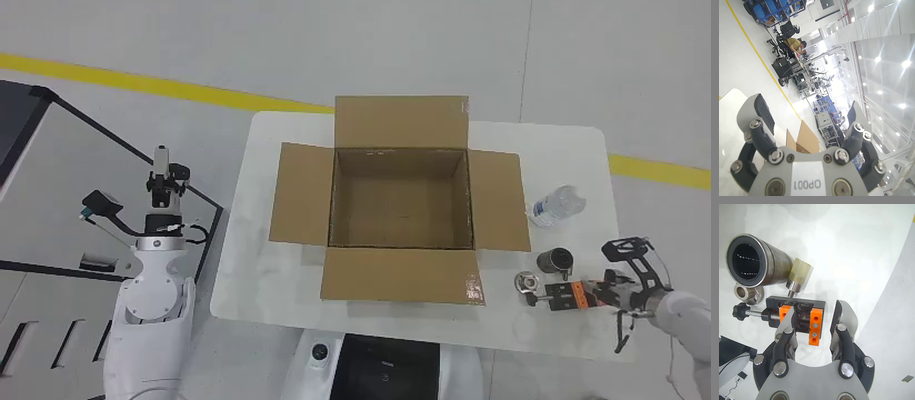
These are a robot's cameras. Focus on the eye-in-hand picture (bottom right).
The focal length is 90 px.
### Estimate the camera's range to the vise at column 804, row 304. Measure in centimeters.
13.2 cm.

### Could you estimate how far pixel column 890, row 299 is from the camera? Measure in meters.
0.725 m.

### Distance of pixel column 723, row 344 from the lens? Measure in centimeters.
49.4 cm.

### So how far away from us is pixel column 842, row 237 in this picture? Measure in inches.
5.3 in.

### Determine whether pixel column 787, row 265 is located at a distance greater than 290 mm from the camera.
No.

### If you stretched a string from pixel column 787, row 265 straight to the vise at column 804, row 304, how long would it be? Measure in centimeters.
6.0 cm.

